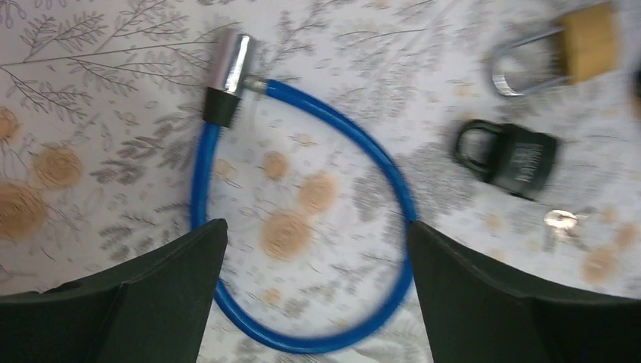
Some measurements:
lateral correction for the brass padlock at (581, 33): Right
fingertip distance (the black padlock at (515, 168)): 20 cm
